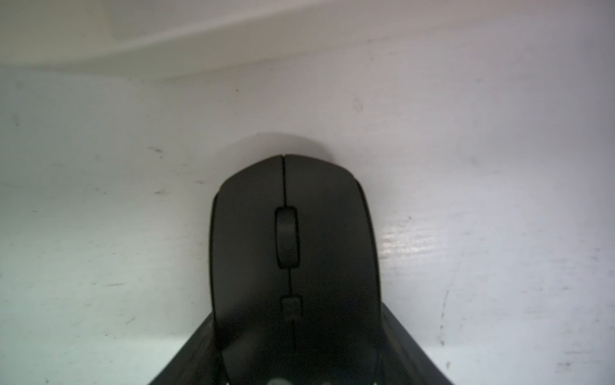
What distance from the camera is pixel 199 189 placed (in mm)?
88

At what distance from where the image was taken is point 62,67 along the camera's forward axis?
0.080m

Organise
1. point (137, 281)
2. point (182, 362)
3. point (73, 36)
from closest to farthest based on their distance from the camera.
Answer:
point (182, 362) < point (73, 36) < point (137, 281)

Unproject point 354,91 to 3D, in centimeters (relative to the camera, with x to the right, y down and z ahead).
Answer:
(1.8, -3.3, 7.7)

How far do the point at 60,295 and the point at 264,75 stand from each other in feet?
0.448

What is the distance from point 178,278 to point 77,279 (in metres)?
0.049

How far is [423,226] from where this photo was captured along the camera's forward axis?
0.087 meters

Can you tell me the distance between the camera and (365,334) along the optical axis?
2.66 inches

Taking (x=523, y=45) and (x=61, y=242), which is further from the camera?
(x=61, y=242)

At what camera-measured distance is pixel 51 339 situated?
109 mm

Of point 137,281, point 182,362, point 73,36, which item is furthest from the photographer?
point 137,281

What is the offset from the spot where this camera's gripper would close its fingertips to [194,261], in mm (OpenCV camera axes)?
(-49, -20, 1)

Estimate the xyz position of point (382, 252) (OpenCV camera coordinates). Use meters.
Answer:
(0.033, 0.025, 0.090)

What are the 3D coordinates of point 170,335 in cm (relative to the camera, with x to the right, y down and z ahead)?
(-6.6, 6.7, 10.5)

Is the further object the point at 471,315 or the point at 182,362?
the point at 471,315

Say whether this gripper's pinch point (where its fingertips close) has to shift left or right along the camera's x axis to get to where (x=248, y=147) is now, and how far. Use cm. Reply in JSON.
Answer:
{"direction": "left", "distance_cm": 2.2}

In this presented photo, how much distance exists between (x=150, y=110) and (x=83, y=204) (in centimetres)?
5.1

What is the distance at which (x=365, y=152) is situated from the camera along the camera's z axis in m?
0.082

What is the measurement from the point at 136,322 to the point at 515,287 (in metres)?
0.172

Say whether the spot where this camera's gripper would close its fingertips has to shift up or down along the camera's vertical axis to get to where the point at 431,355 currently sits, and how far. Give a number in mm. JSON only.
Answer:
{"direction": "down", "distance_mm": 21}

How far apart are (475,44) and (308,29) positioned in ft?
0.184

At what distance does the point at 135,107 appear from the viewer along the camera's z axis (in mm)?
82

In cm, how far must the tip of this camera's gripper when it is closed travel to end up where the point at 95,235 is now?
9.8

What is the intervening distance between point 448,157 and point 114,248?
0.144m

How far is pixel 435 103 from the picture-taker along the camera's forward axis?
77 millimetres

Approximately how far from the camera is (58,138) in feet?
0.284

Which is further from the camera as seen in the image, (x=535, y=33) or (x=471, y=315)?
(x=471, y=315)
